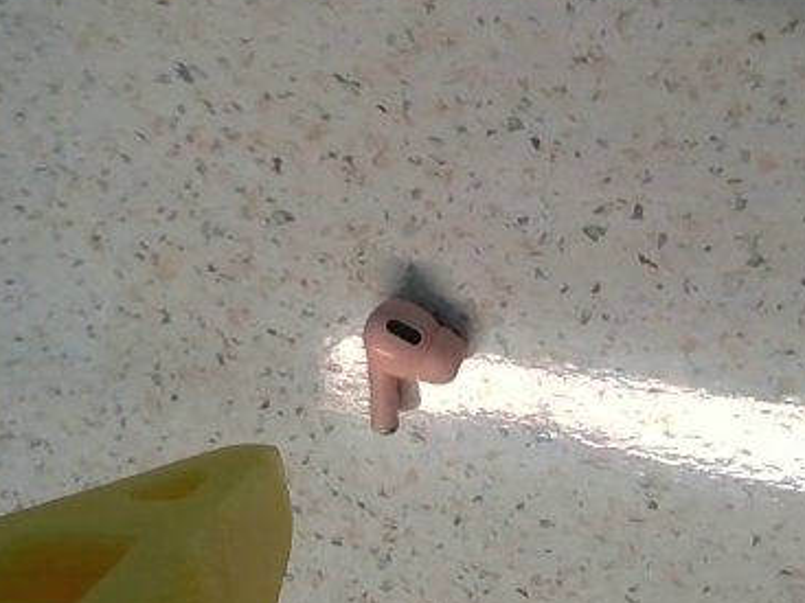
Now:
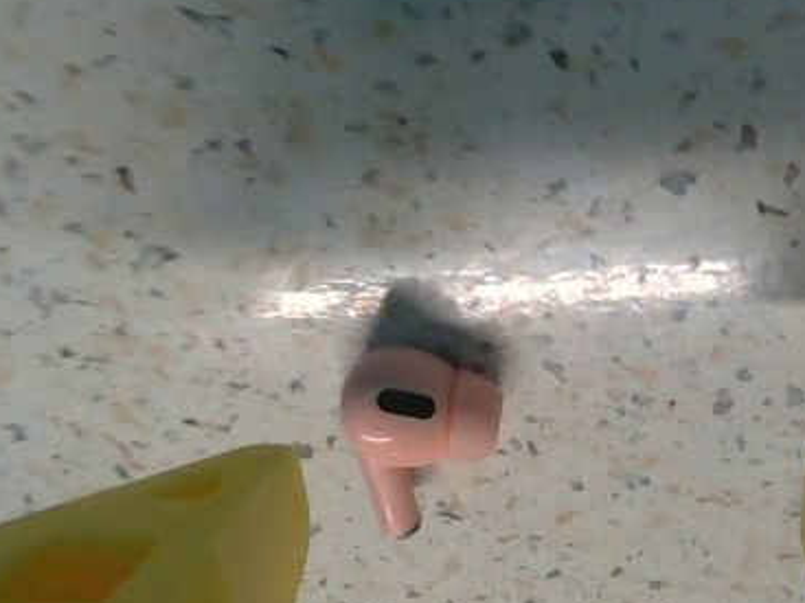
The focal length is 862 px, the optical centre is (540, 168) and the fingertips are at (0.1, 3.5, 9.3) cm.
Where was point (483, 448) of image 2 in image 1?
[448, 376]
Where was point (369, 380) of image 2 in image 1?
[384, 314]
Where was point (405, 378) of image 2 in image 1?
[406, 316]
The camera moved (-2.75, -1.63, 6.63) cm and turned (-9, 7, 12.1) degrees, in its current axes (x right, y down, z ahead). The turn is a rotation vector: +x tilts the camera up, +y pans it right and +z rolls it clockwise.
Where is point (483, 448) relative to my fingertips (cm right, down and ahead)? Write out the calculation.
In image 1: (448, 376)
Lens distortion: small
Corrected for the turn = (448, 376) rotated by (9, -7, -12.1) degrees = (376, 265)
Shift in y = 265 - 448 = -183 px
Pixels from centre = 265 - 168 = 97 px
Depth = (focal length * move down - pixels from centre * move ahead) / shift = (862 * (-1.63) - 97 * 6.63) / (-183) = (-1405.06 - 643.11) / (-183) = -2048.17 / (-183) = 11.2 cm
Right of the camera = (x - centre x) * depth / focal length = (483 - 540) * 11.2 / 862 = -0.7 cm
Down from the camera = (y - centre y) * depth / focal length = (448 - 168) * 11.2 / 862 = 3.6 cm
Offset = (right, down, depth) - fingertips = (-0.7, 3.6, 11.2) - (0.1, 3.5, 9.3) = (-0.8, 0.1, 1.9) cm
Between the fingers? no
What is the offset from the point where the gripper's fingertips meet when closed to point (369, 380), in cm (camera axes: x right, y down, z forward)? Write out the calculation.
In image 1: (384, 314)
Lens distortion: small
Corrected for the turn = (384, 314) rotated by (9, -7, -12.1) degrees = (297, 221)
Shift in y = 221 - 380 = -159 px
Pixels from centre = 221 - 168 = 53 px
Depth = (focal length * move down - pixels from centre * move ahead) / shift = (862 * (-1.63) - 53 * 6.63) / (-159) = (-1405.06 - 351.39) / (-159) = -1756.45 / (-159) = 11.0 cm
Right of the camera = (x - centre x) * depth / focal length = (369 - 540) * 11.0 / 862 = -2.2 cm
Down from the camera = (y - centre y) * depth / focal length = (380 - 168) * 11.0 / 862 = 2.7 cm
Offset = (right, down, depth) - fingertips = (-2.2, 2.7, 11.0) - (0.1, 3.5, 9.3) = (-2.3, -0.8, 1.7) cm
Between the fingers? no
